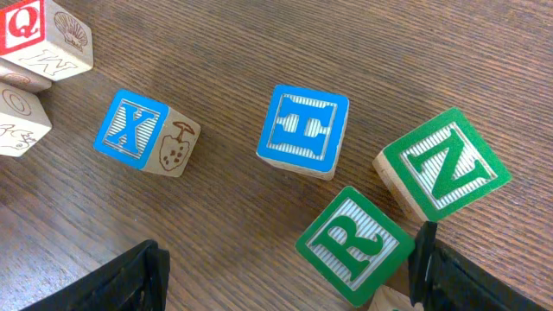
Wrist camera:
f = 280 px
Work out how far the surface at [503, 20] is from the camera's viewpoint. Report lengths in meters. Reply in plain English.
The estimated depth of the surface at [503, 20] from the camera is 0.127 meters.
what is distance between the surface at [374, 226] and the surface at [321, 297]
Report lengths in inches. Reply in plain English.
The segment joining the surface at [374, 226] and the surface at [321, 297] has a length of 1.9 inches.
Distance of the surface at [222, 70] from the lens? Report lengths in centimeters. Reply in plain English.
The camera sees the surface at [222, 70] at a depth of 15.3 centimeters.
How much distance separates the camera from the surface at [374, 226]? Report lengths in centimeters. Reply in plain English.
Seen from the camera, the surface at [374, 226] lies at a depth of 9.5 centimeters.
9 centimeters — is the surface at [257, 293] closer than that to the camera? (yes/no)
No.
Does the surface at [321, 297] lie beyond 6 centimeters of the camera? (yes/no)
Yes.
